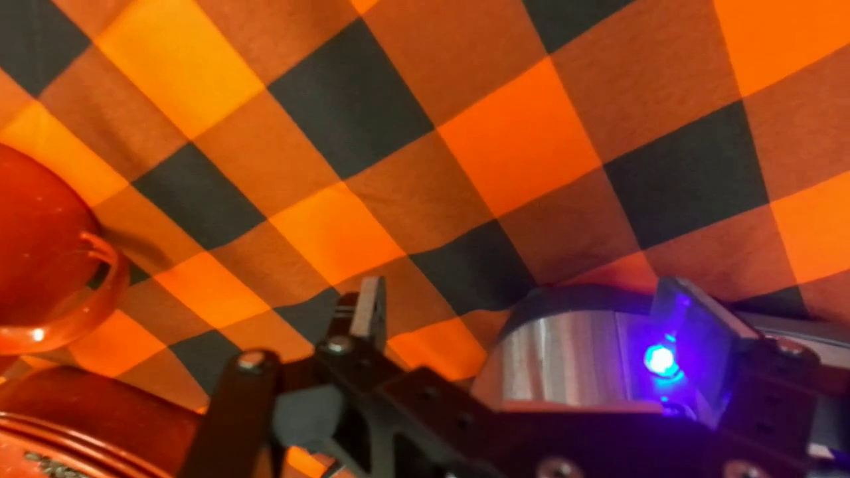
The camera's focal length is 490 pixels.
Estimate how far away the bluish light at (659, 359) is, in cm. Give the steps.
True span: about 1.1 cm
Edge pixels: (646, 352), (678, 370)
Apparent span = sqrt((678 - 646)^2 + (370 - 352)^2) = 37 px
Depth = focal length * true span / apparent span = 490 * 1.1 / 37 = 14.6 cm
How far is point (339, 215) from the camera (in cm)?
18.5
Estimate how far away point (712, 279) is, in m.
0.173
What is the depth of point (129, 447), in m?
0.236
